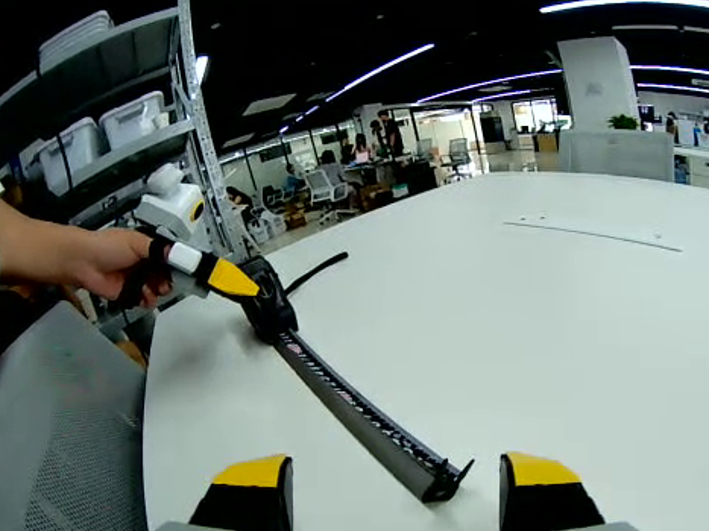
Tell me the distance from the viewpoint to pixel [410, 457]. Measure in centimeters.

14.2cm.

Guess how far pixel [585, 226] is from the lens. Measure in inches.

15.4in.

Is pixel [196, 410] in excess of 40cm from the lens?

No.

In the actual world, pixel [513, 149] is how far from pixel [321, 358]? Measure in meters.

6.143m.

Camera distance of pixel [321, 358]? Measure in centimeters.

26.7cm.

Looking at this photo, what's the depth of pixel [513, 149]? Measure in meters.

5.171m.

